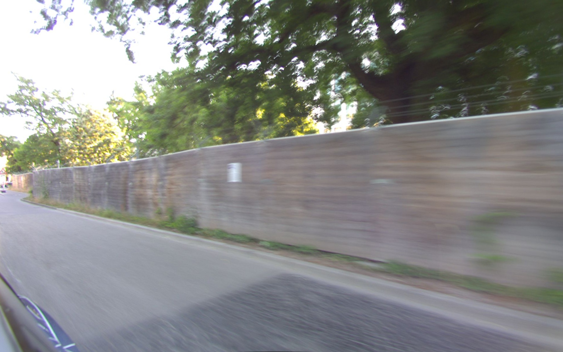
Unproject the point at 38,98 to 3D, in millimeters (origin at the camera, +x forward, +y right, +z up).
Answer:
(28933, -23613, 7357)

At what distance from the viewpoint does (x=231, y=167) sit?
6781mm

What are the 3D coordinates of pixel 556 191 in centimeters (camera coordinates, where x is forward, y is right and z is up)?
(322, 309, -18)

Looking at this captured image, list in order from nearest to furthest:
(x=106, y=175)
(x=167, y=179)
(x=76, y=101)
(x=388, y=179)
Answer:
1. (x=388, y=179)
2. (x=167, y=179)
3. (x=106, y=175)
4. (x=76, y=101)

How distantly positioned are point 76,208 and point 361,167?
48.9ft

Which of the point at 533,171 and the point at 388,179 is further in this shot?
the point at 388,179

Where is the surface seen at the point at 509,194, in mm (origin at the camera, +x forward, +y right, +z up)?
(3497, 2778, -229)

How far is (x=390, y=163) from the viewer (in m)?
4.41

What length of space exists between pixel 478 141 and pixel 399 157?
991 mm

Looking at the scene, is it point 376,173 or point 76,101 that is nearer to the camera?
point 376,173

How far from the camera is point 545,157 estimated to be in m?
3.30

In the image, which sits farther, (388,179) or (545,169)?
(388,179)

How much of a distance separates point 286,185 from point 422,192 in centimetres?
244

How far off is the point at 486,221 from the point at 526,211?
15.9 inches

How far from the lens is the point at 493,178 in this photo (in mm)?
3608

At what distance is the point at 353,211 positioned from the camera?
4.80 m

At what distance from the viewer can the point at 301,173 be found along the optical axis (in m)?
5.49

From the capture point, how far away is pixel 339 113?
14.7 meters

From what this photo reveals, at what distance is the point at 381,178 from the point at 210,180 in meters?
4.30

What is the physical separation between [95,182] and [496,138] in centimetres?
1496

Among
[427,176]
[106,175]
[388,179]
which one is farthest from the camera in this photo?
[106,175]

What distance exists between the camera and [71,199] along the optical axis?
51.1 ft

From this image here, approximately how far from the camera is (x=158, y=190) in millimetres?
9372
